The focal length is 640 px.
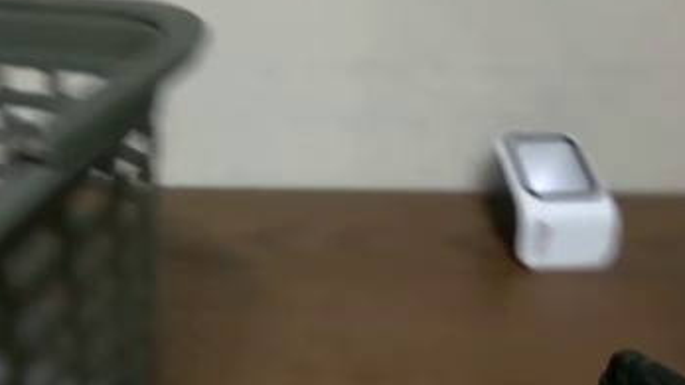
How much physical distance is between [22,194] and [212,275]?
0.42 metres

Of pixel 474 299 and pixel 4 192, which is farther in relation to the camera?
pixel 474 299

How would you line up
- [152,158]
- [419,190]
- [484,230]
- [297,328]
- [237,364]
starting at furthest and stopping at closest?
[419,190] > [484,230] > [297,328] > [237,364] > [152,158]

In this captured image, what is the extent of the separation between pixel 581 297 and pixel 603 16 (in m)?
0.28

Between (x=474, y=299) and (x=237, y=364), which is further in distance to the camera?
(x=474, y=299)

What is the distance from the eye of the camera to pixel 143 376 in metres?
0.34

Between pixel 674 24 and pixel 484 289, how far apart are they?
0.33 m

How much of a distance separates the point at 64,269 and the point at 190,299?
0.33 metres

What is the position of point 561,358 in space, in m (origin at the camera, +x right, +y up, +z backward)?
(0.165, -0.126, -0.511)

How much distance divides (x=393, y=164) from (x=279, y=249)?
174 mm

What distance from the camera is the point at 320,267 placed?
59.2 centimetres

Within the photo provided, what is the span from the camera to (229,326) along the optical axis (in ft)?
1.69

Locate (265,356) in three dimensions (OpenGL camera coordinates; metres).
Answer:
(-0.060, -0.124, -0.491)

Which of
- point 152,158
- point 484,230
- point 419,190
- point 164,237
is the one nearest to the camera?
point 152,158

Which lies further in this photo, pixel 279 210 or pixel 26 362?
pixel 279 210

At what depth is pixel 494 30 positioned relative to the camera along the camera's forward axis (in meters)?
0.64

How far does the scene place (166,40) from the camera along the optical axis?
0.27 meters

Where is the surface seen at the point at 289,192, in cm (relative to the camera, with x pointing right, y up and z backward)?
(-6.0, 0.0, -70.8)

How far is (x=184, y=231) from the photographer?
0.63m

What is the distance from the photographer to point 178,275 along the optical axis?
0.57m

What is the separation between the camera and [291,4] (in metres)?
0.62

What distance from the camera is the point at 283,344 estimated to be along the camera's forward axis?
50.5cm

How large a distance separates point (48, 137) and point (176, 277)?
1.331 feet
